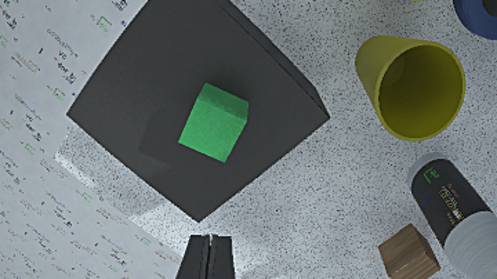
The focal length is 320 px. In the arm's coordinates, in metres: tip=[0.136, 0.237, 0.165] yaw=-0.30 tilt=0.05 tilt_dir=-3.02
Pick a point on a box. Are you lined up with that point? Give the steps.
Box: at (169, 82)
Where the gripper would land: (230, 144)
Gap right in the image ≈ -0.048 m
Gap up in the image ≈ 0.030 m
Image right, in the arm's axes = (cos(yaw), sin(yaw)) = (cos(-0.30), sin(-0.30)) = (0.955, -0.296)
Image up, in the arm's axes = (-sin(yaw), cos(yaw)) = (0.296, 0.955)
Move = gap right × image right + gap up × image up = -0.048 × (0.955, -0.296) + 0.030 × (0.296, 0.955) = (-0.037, 0.043) m
Goal = tip + move = (0.136, 0.237) + (-0.037, 0.043) = (0.099, 0.280) m
Length of the move = √((-0.037)² + 0.043²) = 0.057 m
Lined up (within 0.02 m)? 0.057 ≥ 0.02, so no
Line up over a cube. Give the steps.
Cube: at (214, 122)
Where the gripper would land: (230, 144)
Gap right in the image ≈ -0.010 m
Gap up in the image ≈ 0.016 m
Image right, in the arm's axes = (cos(yaw), sin(yaw)) = (cos(-0.30), sin(-0.30)) = (0.955, -0.296)
Image up, in the arm's axes = (-sin(yaw), cos(yaw)) = (0.296, 0.955)
Move = gap right × image right + gap up × image up = -0.010 × (0.955, -0.296) + 0.016 × (0.296, 0.955) = (-0.005, 0.018) m
Goal = tip + move = (0.136, 0.237) + (-0.005, 0.018) = (0.131, 0.255) m
Length of the move = √((-0.005)² + 0.018²) = 0.019 m
Lined up before the move (within 0.02 m)? 0.019 < 0.02, so yes
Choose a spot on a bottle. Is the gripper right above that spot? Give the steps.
Bottle: at (463, 225)
Where the gripper would land: (230, 144)
Gap right in the image ≈ 0.204 m
Gap up in the image ≈ -0.067 m
Image right, in the arm's axes = (cos(yaw), sin(yaw)) = (cos(-0.30), sin(-0.30)) = (0.955, -0.296)
Image up, in the arm's axes = (-sin(yaw), cos(yaw)) = (0.296, 0.955)
Move = gap right × image right + gap up × image up = 0.204 × (0.955, -0.296) + (-0.067) × (0.296, 0.955) = (0.175, -0.124) m
Goal = tip + move = (0.136, 0.237) + (0.175, -0.124) = (0.311, 0.113) m
Length of the move = √(0.175² + (-0.124)²) = 0.214 m
Lined up (within 0.02 m)? 0.214 ≥ 0.02, so no
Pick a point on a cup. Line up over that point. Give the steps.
Cup: at (412, 84)
Where the gripper would land: (230, 144)
Gap right in the image ≈ 0.158 m
Gap up in the image ≈ 0.027 m
Image right, in the arm's axes = (cos(yaw), sin(yaw)) = (cos(-0.30), sin(-0.30)) = (0.955, -0.296)
Image up, in the arm's axes = (-sin(yaw), cos(yaw)) = (0.296, 0.955)
Move = gap right × image right + gap up × image up = 0.158 × (0.955, -0.296) + 0.027 × (0.296, 0.955) = (0.159, -0.021) m
Goal = tip + move = (0.136, 0.237) + (0.159, -0.021) = (0.295, 0.216) m
Length of the move = √(0.159² + (-0.021)²) = 0.160 m
Lined up before the move (within 0.02 m)? 0.160 ≥ 0.02, so no
